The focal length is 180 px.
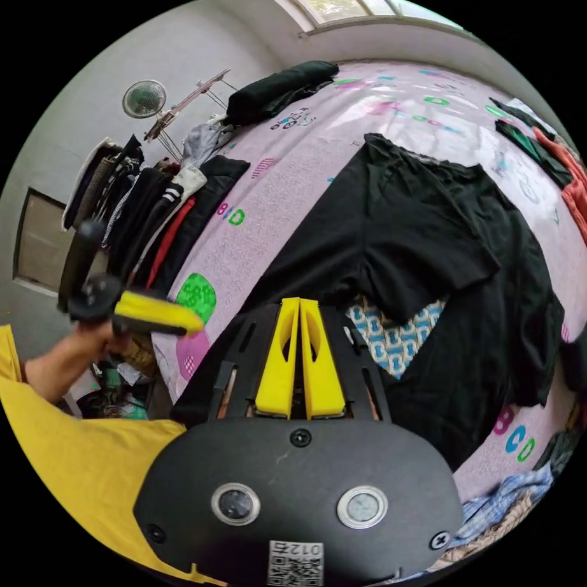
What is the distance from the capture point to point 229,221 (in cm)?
36.3

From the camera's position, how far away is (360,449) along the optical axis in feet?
0.123

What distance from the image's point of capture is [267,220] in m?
0.331

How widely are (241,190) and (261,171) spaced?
0.240ft

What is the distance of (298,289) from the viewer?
0.243 m

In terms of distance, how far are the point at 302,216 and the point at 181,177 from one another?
1.333ft

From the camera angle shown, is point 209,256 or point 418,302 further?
point 209,256

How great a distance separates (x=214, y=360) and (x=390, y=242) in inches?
13.06

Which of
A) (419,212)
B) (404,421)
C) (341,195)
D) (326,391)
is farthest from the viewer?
(341,195)

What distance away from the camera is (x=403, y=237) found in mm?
201

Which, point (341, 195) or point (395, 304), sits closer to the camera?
point (395, 304)

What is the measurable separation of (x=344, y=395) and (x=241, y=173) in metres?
0.566

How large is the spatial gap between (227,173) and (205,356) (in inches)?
19.03

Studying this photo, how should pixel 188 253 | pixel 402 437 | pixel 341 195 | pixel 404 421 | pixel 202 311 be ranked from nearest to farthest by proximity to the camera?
pixel 402 437 < pixel 404 421 < pixel 341 195 < pixel 202 311 < pixel 188 253

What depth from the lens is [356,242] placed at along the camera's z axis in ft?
0.752

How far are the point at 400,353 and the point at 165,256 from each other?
1.949ft

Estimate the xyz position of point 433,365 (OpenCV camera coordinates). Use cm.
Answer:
(15.8, 8.0, 15.4)

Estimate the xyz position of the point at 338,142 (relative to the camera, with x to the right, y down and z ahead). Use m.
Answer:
(0.101, -0.347, 0.316)

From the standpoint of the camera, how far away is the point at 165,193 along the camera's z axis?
370mm

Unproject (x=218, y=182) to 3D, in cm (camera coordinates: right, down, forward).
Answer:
(-21.6, -32.0, 43.1)

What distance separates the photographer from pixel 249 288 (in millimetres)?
303

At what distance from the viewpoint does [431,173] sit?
196mm

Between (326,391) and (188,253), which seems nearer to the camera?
(326,391)
